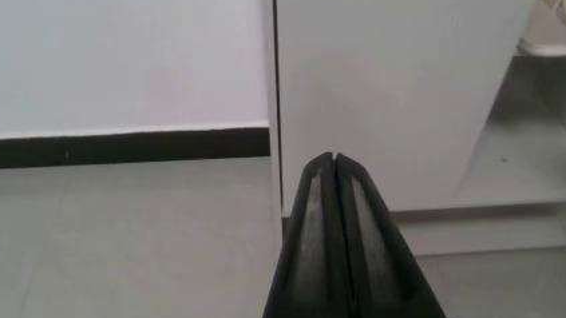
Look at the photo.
Guess how far the surface at column 58, row 54 is from the lens.
=> 65.1 centimeters
how far away is the surface at column 519, row 286 from the camera in this shot
=> 62.9 centimeters
How far apart are the surface at column 0, row 94 and the surface at column 380, row 6 in real space, point to point?
=> 61.4 centimeters
Which one's nearer, the surface at column 39, row 314 or the surface at column 380, row 6?
=> The surface at column 380, row 6
How far is the surface at column 83, row 297 to the surface at column 169, row 58?
=> 37.5 centimeters
